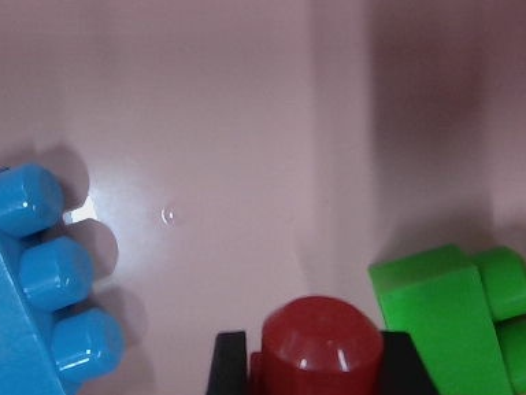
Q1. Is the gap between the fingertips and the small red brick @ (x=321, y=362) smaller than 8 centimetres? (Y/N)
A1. Y

